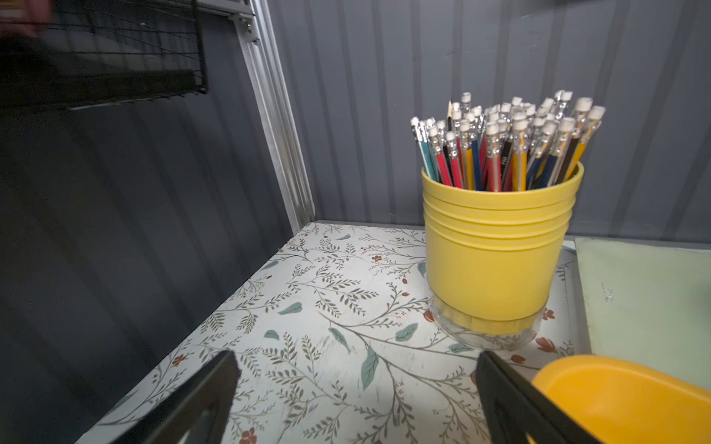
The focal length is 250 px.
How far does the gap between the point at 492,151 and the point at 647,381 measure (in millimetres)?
144

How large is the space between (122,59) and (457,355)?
1.142ft

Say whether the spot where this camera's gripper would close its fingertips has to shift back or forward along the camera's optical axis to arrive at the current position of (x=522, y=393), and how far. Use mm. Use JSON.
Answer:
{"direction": "back", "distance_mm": 24}

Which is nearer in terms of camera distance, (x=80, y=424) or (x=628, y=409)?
(x=628, y=409)

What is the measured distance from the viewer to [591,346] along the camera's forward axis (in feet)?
0.61

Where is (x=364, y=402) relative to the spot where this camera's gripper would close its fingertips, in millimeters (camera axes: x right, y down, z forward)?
(8, 98, 123)

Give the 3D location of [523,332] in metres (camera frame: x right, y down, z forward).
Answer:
(0.150, 0.093, 0.221)

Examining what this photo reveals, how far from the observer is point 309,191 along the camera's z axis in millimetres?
563

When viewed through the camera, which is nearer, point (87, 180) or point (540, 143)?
point (540, 143)

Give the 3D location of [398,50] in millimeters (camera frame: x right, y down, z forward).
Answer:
(65, -241, 377)

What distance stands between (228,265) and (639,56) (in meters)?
0.62

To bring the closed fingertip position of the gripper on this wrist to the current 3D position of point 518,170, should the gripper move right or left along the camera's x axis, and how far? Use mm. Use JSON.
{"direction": "right", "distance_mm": 101}

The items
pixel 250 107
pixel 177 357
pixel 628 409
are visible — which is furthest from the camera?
pixel 250 107

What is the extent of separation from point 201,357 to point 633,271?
0.45 m

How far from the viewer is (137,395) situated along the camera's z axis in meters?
0.26

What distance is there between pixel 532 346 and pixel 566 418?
0.22m

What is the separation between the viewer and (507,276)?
0.19 metres

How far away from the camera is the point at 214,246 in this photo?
404mm

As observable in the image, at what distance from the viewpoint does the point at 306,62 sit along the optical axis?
439 mm

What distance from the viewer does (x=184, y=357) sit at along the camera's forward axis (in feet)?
0.95

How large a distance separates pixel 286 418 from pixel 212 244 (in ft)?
0.92

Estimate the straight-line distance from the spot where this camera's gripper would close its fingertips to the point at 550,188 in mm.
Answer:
154

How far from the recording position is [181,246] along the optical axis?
1.173 ft

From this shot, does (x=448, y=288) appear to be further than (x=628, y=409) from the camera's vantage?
Yes

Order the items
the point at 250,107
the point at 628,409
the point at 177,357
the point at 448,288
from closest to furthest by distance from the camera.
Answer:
the point at 628,409 < the point at 448,288 < the point at 177,357 < the point at 250,107

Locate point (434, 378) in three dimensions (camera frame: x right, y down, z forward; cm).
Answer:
(7.2, 13.3, 22.5)

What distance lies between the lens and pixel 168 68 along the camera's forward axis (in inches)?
7.69
